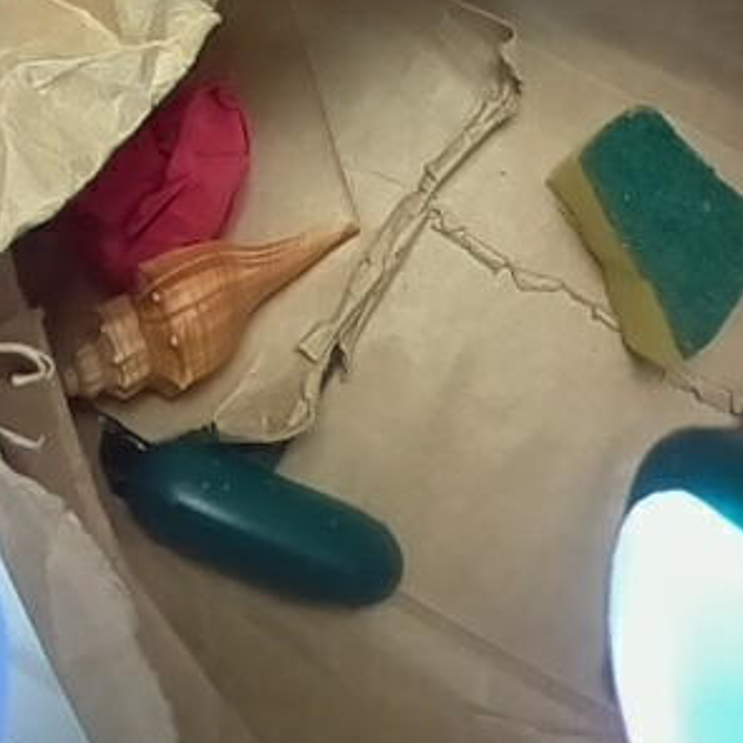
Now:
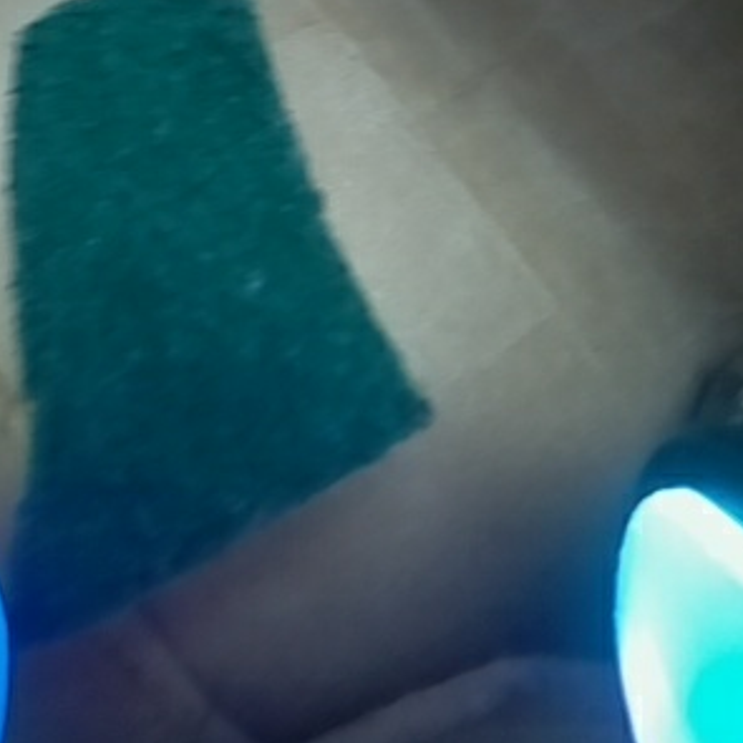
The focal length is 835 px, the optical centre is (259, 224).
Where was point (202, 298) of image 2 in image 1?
[692, 217]
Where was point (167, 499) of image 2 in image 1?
[716, 286]
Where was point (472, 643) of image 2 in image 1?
out of view
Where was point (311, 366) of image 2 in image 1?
[738, 224]
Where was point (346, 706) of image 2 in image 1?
out of view
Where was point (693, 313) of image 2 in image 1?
out of view
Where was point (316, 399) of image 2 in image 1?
out of view
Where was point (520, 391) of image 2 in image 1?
out of view
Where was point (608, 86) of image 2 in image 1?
out of view
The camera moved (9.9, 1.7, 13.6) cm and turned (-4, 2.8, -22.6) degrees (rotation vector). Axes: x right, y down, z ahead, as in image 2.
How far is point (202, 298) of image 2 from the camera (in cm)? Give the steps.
In image 1: (692, 217)
Lens distortion: too large to triangulate
Depth: about 7.6 cm
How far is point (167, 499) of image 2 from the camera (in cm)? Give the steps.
In image 1: (716, 286)
Lens distortion: too large to triangulate
Depth: about 7.3 cm
